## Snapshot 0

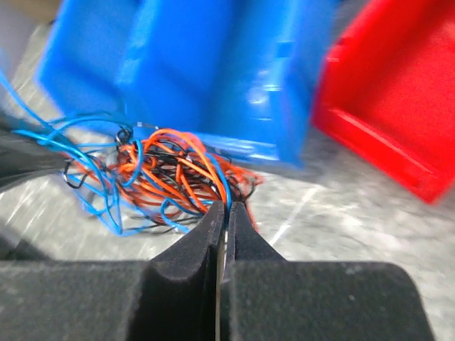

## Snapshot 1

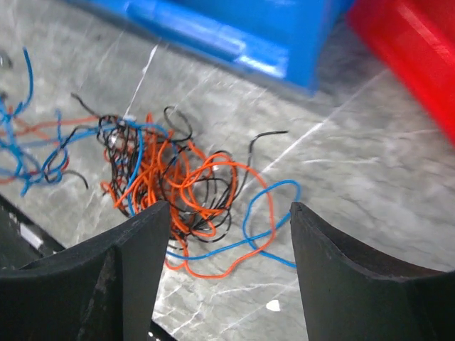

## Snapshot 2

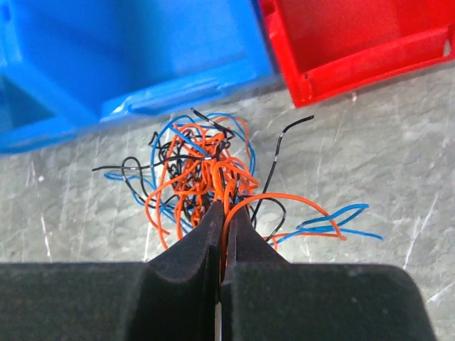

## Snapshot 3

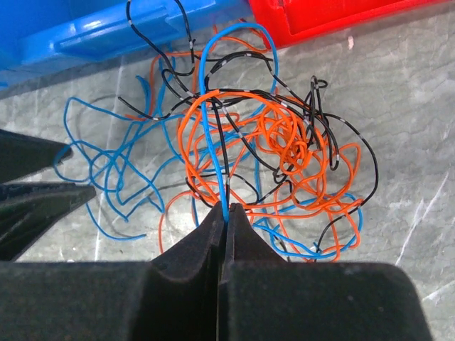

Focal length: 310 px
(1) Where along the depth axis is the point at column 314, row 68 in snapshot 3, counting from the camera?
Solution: Around 19.3 centimeters
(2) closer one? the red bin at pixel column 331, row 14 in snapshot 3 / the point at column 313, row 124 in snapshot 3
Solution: The red bin at pixel column 331, row 14 in snapshot 3
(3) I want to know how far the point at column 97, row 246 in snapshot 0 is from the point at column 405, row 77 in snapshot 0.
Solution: Around 40.2 centimeters
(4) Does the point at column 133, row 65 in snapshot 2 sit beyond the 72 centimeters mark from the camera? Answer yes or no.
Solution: No
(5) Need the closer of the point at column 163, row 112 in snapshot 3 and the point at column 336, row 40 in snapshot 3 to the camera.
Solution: The point at column 336, row 40 in snapshot 3
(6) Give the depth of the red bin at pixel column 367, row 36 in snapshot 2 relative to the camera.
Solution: Around 23.5 centimeters
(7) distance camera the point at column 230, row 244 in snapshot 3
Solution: Around 9.0 centimeters
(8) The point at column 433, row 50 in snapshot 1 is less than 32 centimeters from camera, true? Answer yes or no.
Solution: Yes
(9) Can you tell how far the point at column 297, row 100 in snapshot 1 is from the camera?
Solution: Around 20.0 centimeters
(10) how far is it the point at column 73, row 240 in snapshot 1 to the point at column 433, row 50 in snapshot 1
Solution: Around 29.0 centimeters
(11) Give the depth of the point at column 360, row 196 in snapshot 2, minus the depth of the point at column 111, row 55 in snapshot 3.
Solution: 4.5 centimeters
